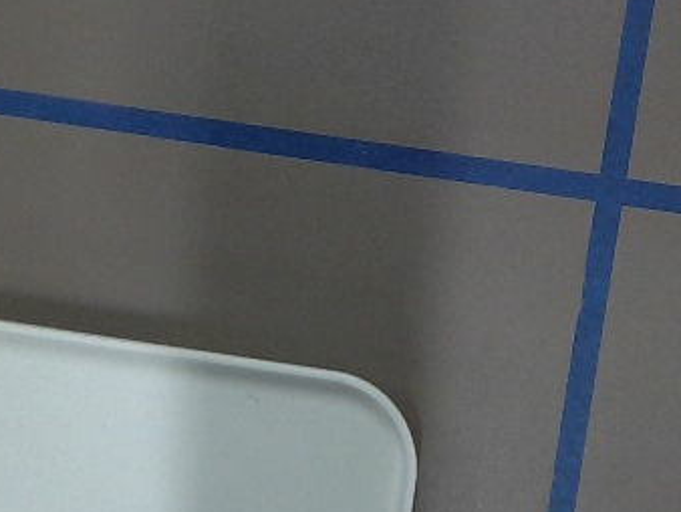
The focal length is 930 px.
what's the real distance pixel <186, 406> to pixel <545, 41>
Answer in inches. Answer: 7.6 inches.
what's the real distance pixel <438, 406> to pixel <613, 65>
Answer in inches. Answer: 5.6 inches.
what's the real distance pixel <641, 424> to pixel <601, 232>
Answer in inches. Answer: 2.9 inches.
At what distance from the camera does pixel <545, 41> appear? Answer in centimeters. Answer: 32.9 centimeters.
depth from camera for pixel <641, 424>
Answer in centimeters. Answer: 34.0 centimeters.
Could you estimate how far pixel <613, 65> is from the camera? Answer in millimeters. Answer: 326 millimeters.
